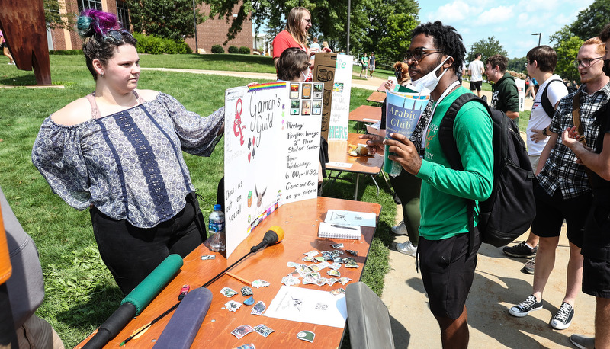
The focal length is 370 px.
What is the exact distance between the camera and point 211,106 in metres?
10.2

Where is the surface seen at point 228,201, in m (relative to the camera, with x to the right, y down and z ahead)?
(-0.42, 0.15, 2.02)

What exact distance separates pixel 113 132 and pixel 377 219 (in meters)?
1.92

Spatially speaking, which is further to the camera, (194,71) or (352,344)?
(194,71)

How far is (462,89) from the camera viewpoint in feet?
6.33

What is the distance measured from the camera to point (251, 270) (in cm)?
206

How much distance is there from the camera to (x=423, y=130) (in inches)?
97.0

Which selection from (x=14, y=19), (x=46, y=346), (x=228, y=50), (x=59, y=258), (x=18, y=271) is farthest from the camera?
(x=228, y=50)

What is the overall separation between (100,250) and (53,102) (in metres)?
9.31

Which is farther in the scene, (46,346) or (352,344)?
(46,346)

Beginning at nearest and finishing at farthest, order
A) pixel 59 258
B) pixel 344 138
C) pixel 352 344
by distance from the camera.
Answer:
pixel 352 344
pixel 59 258
pixel 344 138

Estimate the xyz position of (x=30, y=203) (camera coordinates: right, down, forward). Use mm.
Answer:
(-3708, 397, 4973)

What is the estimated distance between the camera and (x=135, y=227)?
210 centimetres

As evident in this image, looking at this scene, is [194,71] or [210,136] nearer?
[210,136]

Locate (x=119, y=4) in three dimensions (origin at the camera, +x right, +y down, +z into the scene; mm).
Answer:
(-20454, -18774, 40500)

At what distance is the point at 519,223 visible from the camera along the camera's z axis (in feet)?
6.47

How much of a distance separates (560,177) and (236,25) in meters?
29.5

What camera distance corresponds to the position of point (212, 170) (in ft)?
21.3

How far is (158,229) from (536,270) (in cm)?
324

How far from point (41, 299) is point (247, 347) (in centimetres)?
83

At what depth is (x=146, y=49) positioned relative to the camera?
32406 mm

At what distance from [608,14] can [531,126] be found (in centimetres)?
8128

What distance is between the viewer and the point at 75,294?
334 cm
